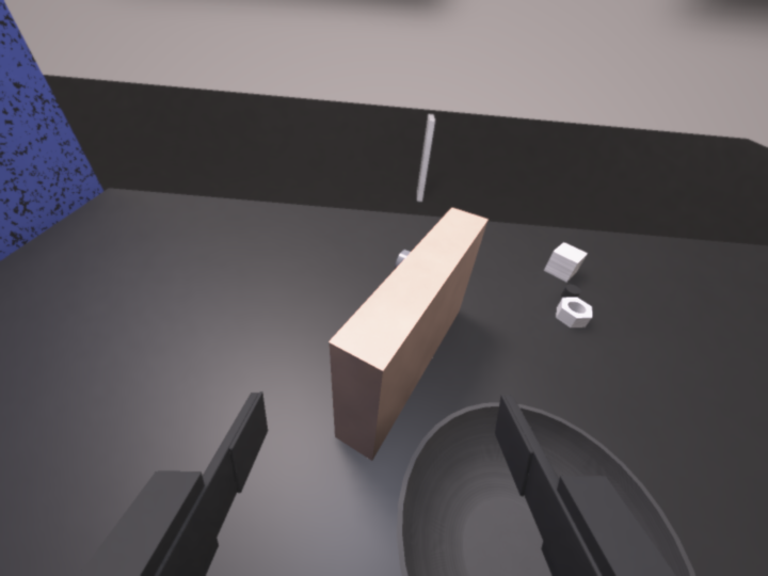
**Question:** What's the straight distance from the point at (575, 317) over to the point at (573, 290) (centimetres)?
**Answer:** 5.2

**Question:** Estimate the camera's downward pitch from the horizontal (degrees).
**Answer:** 42

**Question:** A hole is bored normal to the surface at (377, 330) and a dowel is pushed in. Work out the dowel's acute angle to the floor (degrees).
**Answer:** 90

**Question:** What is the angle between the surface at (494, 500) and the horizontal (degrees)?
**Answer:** 3

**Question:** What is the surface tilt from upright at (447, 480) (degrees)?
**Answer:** 49

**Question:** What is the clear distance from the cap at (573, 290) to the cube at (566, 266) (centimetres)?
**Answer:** 2.4

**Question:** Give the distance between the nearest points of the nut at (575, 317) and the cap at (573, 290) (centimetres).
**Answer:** 1.0

